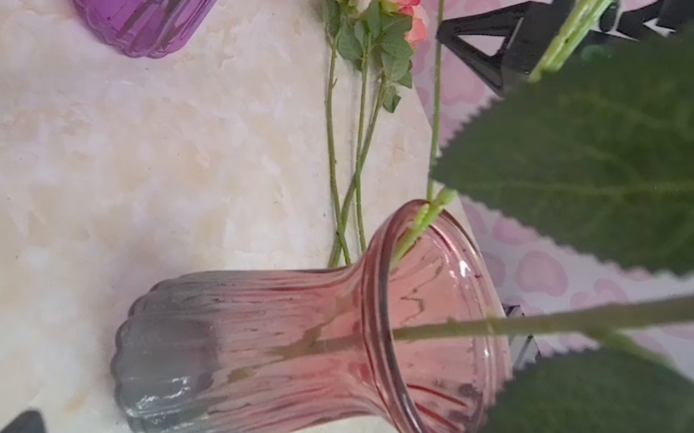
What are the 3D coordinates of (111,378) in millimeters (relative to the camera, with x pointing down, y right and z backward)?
(97, -153, -302)

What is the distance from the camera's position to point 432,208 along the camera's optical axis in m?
0.210

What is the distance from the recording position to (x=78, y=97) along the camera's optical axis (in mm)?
319

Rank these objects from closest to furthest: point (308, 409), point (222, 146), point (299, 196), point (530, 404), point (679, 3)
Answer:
point (530, 404)
point (308, 409)
point (679, 3)
point (222, 146)
point (299, 196)

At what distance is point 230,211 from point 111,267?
116mm

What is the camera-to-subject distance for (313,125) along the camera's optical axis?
20.86 inches

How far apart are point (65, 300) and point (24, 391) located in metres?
0.051

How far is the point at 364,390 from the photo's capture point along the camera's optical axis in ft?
0.655

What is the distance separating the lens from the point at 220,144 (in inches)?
16.35

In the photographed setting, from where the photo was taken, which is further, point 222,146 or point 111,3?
point 222,146

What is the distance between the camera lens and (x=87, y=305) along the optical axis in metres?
0.298

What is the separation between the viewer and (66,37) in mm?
321

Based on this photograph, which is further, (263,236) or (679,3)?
(263,236)

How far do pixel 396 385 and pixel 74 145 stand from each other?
266 millimetres

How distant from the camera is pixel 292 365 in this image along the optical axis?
231 millimetres

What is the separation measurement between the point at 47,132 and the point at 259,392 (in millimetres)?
214

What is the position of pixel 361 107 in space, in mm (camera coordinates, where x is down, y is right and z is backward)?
(-131, 13, -605)
